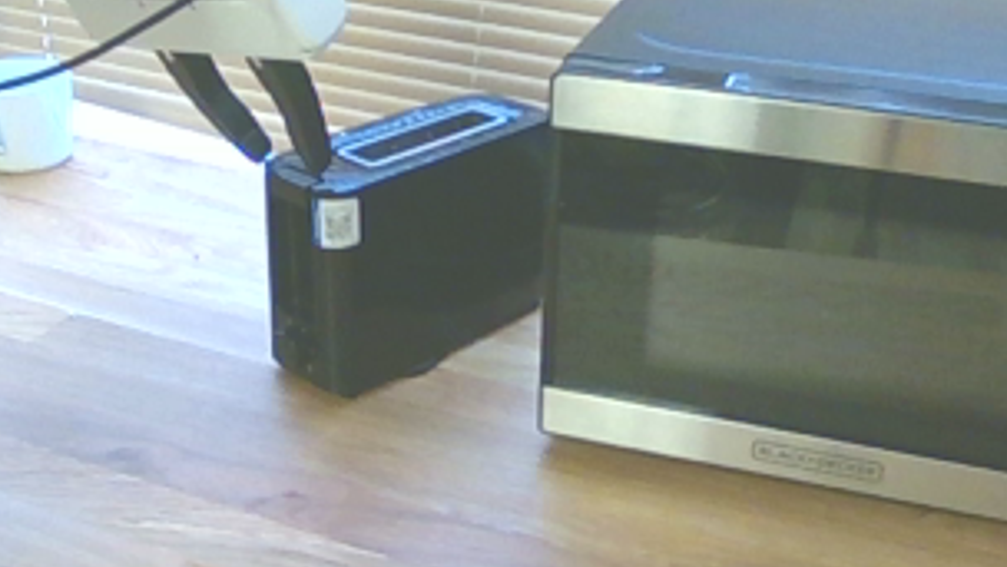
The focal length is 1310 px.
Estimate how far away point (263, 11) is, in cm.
67.4
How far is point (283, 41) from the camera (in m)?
0.686
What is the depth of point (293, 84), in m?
0.737
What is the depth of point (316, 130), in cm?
76.7
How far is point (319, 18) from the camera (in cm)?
67.2
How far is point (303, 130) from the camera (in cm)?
76.1
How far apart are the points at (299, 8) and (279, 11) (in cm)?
1.0
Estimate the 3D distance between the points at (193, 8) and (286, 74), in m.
0.060
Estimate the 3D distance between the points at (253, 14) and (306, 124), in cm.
8.9
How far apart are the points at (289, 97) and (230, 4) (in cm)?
7.0
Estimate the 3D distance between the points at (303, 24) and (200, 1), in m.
0.072
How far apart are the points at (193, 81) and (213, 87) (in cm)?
1.2
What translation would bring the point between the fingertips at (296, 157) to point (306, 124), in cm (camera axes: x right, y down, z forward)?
1.4, -1.1, -5.5
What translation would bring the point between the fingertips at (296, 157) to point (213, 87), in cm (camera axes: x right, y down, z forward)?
-4.7, -3.8, -2.4
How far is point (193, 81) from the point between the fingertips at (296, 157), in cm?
7.6
